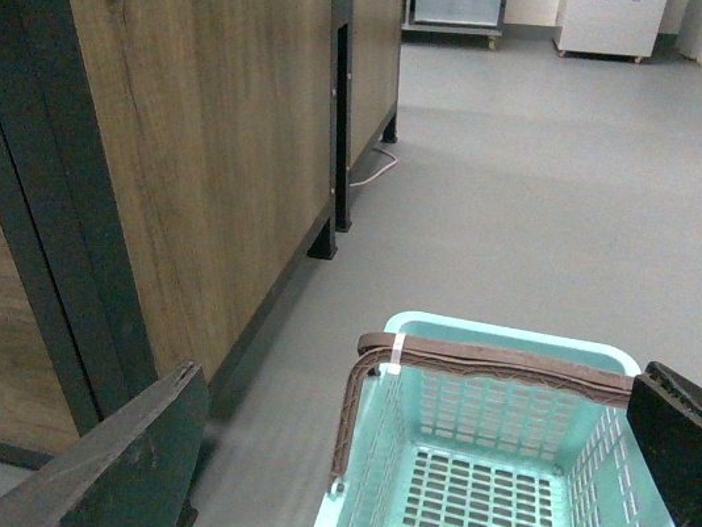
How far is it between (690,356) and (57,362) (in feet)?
3.001

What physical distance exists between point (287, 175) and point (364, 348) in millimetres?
408

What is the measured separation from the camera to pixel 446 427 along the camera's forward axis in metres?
0.684

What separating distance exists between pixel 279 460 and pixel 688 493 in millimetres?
671

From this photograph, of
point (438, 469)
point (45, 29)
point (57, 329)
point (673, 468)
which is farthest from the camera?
point (438, 469)

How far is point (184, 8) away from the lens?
17.77 inches

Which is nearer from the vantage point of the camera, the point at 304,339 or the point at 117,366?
the point at 117,366

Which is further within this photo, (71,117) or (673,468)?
(71,117)

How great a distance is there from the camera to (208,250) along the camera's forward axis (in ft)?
1.838

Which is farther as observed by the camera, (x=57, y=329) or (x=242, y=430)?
(x=242, y=430)

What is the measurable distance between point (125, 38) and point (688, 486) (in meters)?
0.418

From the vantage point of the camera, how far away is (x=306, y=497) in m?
0.661

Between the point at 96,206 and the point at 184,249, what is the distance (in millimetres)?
135

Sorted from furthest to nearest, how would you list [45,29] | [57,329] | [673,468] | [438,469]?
[438,469] > [57,329] > [45,29] > [673,468]

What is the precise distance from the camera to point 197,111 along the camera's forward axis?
499 millimetres

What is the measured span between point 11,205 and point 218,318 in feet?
0.931

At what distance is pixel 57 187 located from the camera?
352mm

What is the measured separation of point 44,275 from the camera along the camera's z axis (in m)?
0.401

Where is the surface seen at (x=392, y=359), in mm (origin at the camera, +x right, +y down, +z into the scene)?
(38, 87, 474)

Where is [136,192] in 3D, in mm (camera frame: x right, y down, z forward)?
(-170, -56, 421)

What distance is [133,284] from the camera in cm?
43.2

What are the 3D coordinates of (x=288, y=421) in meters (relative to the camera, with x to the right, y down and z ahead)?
(-0.088, 0.225, 0.749)

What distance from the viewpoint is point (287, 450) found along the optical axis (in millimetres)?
711
